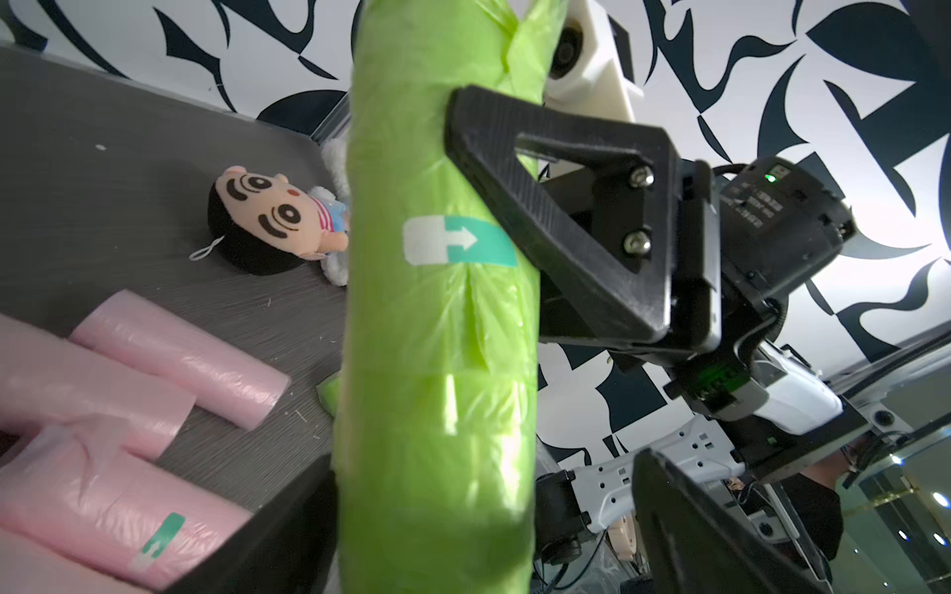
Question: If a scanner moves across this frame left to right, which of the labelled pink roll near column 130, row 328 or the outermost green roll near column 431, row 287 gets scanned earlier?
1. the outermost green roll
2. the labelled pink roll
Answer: 2

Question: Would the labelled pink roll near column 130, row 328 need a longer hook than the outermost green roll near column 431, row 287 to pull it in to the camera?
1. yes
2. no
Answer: 1

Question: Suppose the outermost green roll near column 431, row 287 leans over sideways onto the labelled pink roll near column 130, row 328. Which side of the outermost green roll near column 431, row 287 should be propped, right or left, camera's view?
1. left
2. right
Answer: 1

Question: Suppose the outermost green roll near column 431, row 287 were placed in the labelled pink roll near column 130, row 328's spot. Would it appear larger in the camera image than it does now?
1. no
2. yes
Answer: 1

